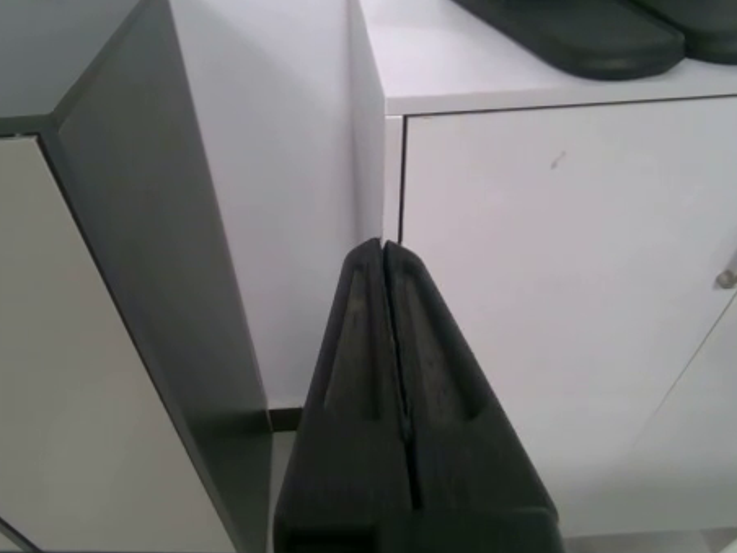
What depth does the camera see the point at [269, 441] at in centimetres? Leave out the unit.
=> 85.7
Straight-line distance, the point at [232, 245] to the point at [18, 465] in centimetres? Leave out the unit.
=> 29.9
Compute the depth of the point at [232, 245] in camera coordinates. (Unit: centimetres) Leave out the unit.
=> 61.0
Tell me how far into the scene the point at [305, 8] sits, measured from the camera. (Unit: centimetres) Leave out the unit.
=> 42.2
In terms of distance to the camera, which is greater: the point at [18, 465] or the point at [105, 302]?
=> point at [18, 465]
depth from camera for the point at [144, 5]
(Unit: centimetres) Leave out the unit.
=> 35.5
Camera-to-point at [545, 436] range in centimetres? Leave out the unit.
=> 47.7
How long would a straight line from the point at [269, 441] to the point at [545, 436] be in centimetres? Leave out the unit.
=> 51.0
